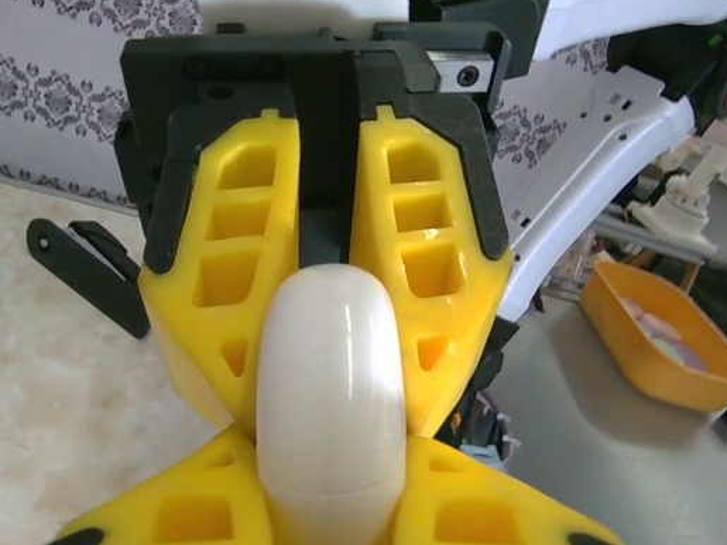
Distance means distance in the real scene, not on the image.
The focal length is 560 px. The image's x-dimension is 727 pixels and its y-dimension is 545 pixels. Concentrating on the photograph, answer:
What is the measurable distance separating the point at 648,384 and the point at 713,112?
0.421m

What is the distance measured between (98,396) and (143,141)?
0.340 metres

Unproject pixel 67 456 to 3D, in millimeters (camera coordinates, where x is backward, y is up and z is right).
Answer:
(-360, -124, -199)

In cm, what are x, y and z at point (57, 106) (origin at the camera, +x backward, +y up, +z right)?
(-62.4, 19.4, -35.9)

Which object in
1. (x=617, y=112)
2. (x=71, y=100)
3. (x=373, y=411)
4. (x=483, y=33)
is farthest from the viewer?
(x=71, y=100)

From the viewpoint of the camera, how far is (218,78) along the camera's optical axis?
0.401 feet

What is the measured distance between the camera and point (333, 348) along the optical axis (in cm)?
7.4

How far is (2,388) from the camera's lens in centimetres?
38.1

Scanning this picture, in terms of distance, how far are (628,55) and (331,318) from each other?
40.0 centimetres

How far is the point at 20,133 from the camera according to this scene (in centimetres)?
63.6

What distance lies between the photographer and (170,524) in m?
0.067

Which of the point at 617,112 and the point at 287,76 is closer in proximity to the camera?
the point at 287,76

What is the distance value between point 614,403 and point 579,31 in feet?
1.693

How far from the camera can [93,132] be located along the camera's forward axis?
0.646 metres

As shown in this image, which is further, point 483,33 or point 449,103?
point 483,33

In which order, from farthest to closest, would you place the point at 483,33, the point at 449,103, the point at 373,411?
the point at 483,33 > the point at 449,103 > the point at 373,411

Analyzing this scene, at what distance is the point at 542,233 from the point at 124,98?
1.632 feet

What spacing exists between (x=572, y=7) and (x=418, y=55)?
0.176 m

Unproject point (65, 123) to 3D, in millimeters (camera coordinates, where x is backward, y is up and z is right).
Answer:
(-637, 178, -355)

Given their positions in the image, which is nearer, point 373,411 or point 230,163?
point 373,411

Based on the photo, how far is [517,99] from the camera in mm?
697

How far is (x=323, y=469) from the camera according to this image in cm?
6.9

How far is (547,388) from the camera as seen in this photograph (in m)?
0.649
